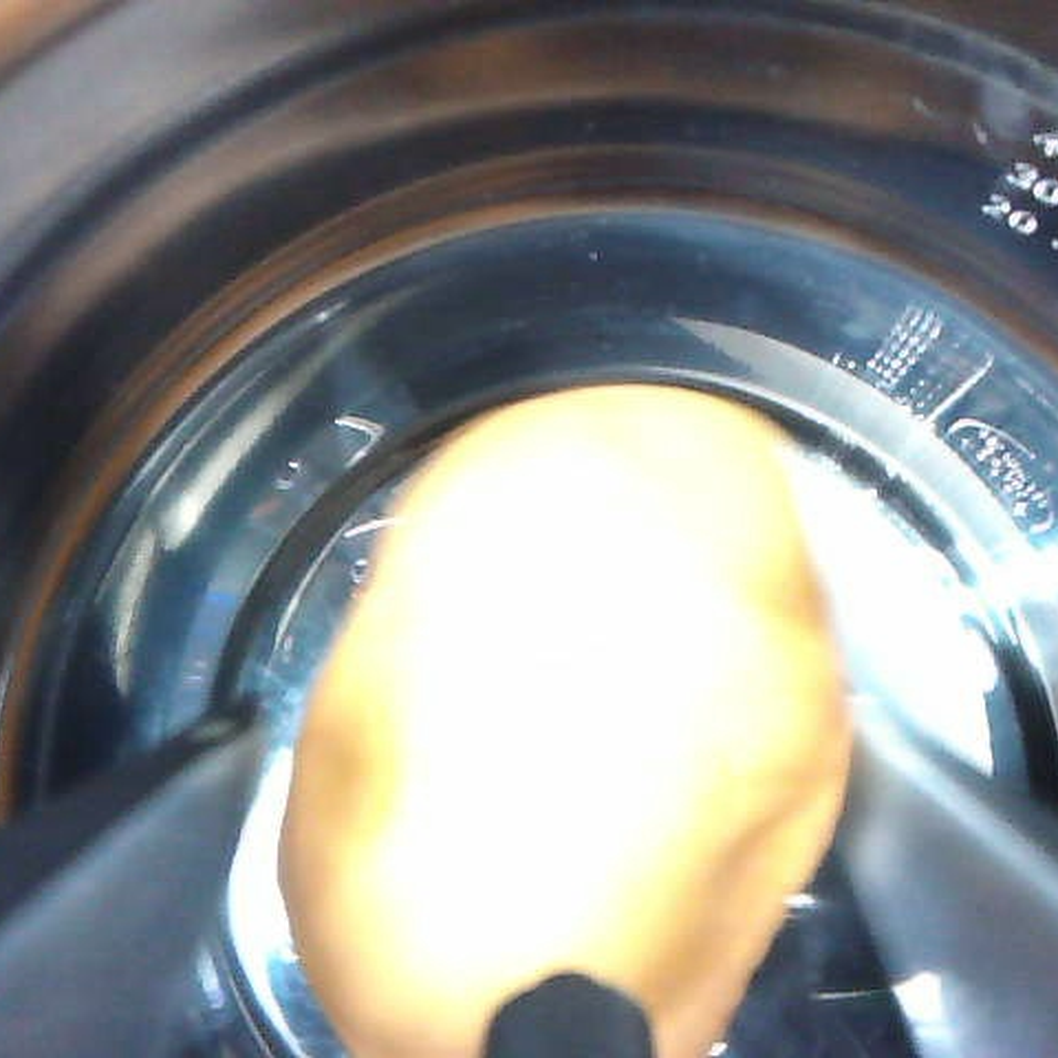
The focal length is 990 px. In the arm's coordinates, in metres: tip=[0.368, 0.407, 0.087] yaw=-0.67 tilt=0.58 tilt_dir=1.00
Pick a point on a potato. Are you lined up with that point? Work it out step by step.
Potato: at (569, 706)
Going straight down, the gripper lands at: (552, 718)
Error right in the picture: about 0.004 m
Error up in the picture: about 0.000 m
Picture right, in the arm's axes = (cos(yaw), sin(yaw)) = (cos(-0.67), sin(-0.67)) = (0.784, -0.621)
Picture up, in the arm's axes = (-sin(yaw), cos(yaw)) = (0.621, 0.784)
Move = error right * picture right + error up * picture up = 0.004 * (0.784, -0.621) + 0.000 * (0.621, 0.784) = (0.003, -0.002) m
New position = tip + move = (0.368, 0.407) + (0.003, -0.002) = (0.371, 0.405) m
Distance to move = sqrt(0.003^2 + (-0.002)^2) = 0.004 m
Lined up (within 0.02 m)? 0.004 < 0.02, so yes
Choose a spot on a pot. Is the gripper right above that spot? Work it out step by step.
Pot: at (31, 331)
Going straight down, the gripper lands at: (552, 718)
Error right in the picture: about -0.066 m
Error up in the picture: about 0.047 m
Picture right, in the arm's axes = (cos(yaw), sin(yaw)) = (cos(-0.67), sin(-0.67)) = (0.784, -0.621)
Picture up, in the arm's axes = (-sin(yaw), cos(yaw)) = (0.621, 0.784)
Move = error right * picture right + error up * picture up = -0.066 * (0.784, -0.621) + 0.047 * (0.621, 0.784) = (-0.023, 0.078) m
New position = tip + move = (0.368, 0.407) + (-0.023, 0.078) = (0.345, 0.485) m
Distance to move = sqrt((-0.023)^2 + 0.078^2) = 0.081 m
Lined up (within 0.02 m)? 0.081 >= 0.02, so no
